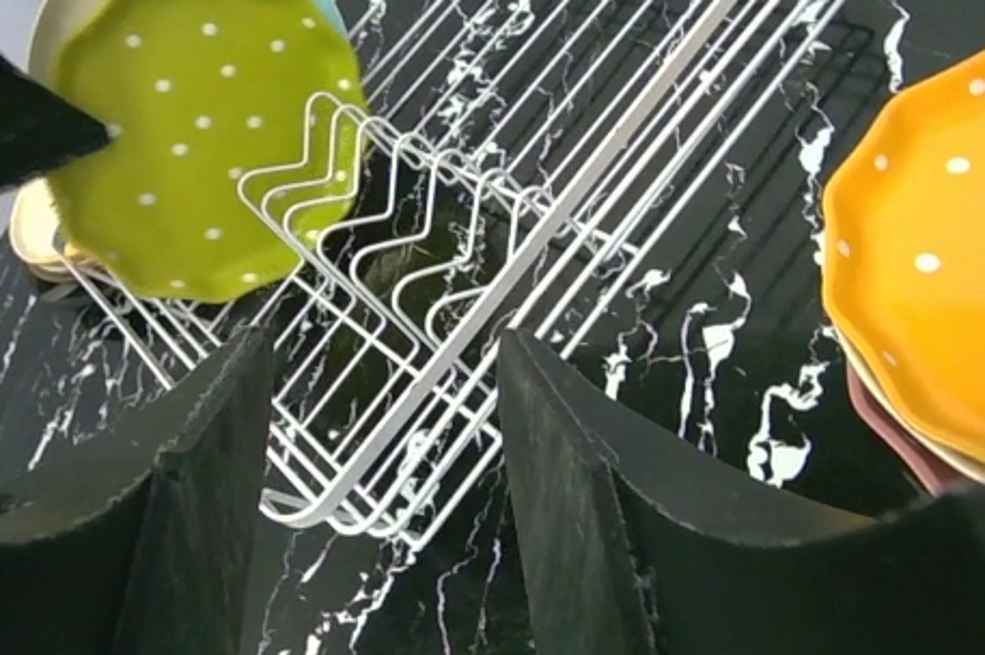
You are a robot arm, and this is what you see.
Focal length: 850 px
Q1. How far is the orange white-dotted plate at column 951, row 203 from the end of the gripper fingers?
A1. 27.1 centimeters from the fingertips.

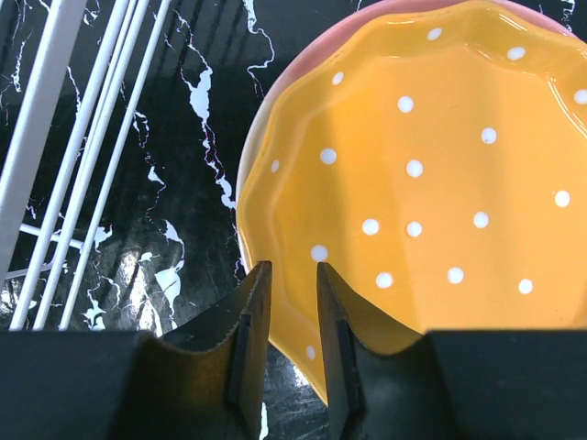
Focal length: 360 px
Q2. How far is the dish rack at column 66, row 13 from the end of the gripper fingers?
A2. 11.0 centimeters from the fingertips.

